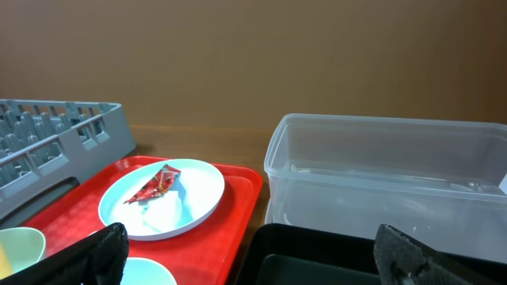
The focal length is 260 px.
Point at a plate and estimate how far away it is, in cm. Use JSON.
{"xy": [157, 218], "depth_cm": 35.3}
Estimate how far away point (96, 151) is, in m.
0.478
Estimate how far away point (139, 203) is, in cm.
35.0
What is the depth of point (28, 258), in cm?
29.2
